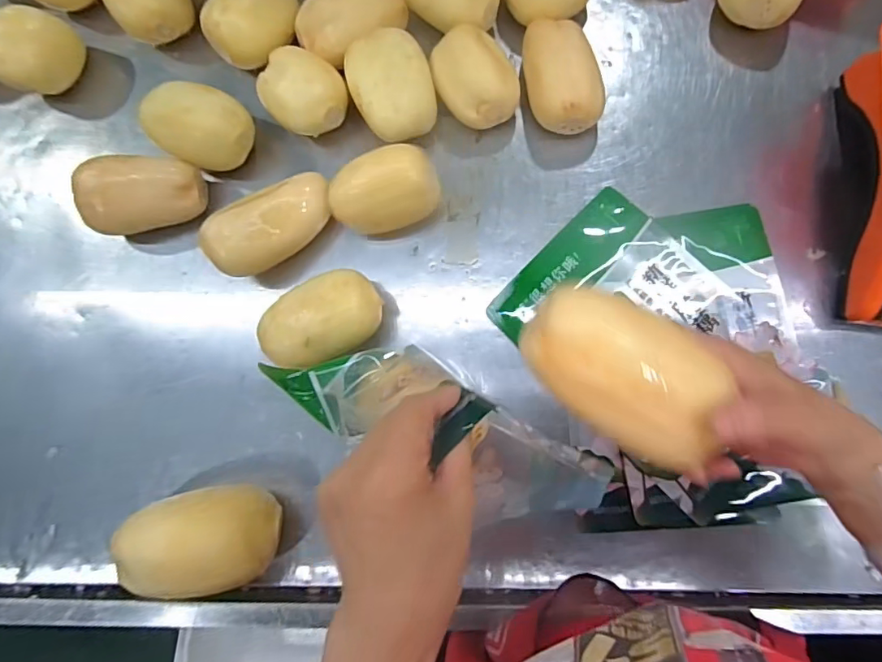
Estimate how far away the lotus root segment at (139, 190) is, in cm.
55.2
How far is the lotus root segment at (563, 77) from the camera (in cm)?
57.8
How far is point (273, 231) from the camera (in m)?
0.505
